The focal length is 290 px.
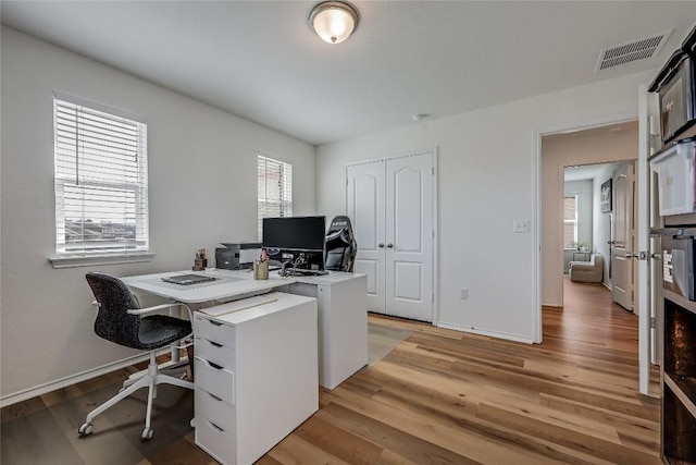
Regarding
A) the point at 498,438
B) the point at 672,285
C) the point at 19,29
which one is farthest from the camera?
the point at 19,29

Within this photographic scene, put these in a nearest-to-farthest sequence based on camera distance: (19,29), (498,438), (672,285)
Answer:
1. (672,285)
2. (498,438)
3. (19,29)

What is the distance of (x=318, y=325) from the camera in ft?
6.94

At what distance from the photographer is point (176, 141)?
2.79 metres

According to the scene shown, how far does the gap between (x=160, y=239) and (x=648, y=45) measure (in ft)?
13.7

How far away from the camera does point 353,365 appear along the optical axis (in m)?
2.34

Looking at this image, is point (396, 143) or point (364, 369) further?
point (396, 143)

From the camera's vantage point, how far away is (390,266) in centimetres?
390

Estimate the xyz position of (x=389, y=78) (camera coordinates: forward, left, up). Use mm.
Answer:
(2566, -374, 1369)

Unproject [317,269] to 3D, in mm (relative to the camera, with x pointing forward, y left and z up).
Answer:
(2443, 264, -314)

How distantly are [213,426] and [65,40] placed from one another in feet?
9.00

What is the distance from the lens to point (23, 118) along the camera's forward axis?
1.95 metres

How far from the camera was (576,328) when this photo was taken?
3385mm

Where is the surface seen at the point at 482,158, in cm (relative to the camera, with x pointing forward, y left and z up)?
(321, -150, 83)

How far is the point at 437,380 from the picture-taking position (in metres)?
2.22

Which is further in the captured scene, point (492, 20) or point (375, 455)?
point (492, 20)

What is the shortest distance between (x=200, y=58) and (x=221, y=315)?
6.50 feet

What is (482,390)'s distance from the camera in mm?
2080

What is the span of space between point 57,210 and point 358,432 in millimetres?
2577

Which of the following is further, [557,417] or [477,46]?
[477,46]

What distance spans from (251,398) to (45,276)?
1829 millimetres

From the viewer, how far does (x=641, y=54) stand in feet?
7.20

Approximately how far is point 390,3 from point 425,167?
2101 millimetres
